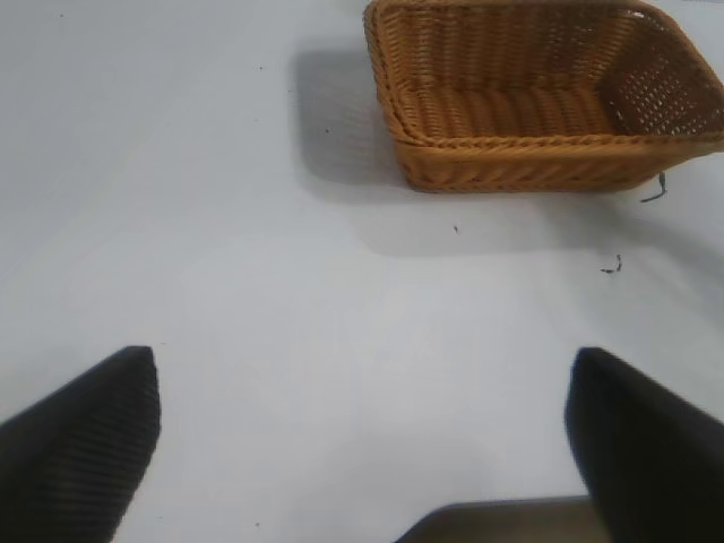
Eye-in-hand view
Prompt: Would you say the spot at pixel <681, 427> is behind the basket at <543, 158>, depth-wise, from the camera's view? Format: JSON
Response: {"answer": false}

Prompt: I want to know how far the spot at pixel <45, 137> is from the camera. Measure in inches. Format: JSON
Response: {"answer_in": 17}

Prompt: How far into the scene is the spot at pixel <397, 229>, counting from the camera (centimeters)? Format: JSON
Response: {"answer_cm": 42}

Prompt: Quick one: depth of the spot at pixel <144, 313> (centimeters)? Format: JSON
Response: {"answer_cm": 36}

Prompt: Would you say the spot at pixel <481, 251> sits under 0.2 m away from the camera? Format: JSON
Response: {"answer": false}

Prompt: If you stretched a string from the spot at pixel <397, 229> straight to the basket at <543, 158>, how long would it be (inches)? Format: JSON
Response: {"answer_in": 4}

